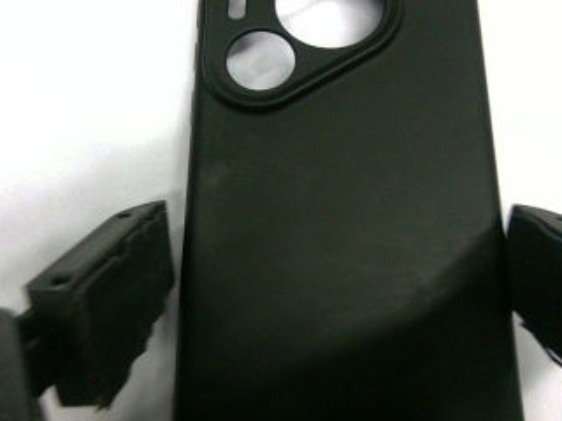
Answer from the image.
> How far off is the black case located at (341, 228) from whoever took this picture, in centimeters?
8.5 cm
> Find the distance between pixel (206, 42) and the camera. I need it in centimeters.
9.7 cm
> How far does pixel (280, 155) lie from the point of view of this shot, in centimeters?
9.1 cm
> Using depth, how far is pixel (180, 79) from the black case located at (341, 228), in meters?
0.062 m
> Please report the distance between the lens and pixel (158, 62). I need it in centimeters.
10.9 cm
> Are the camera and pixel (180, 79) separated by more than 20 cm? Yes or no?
no
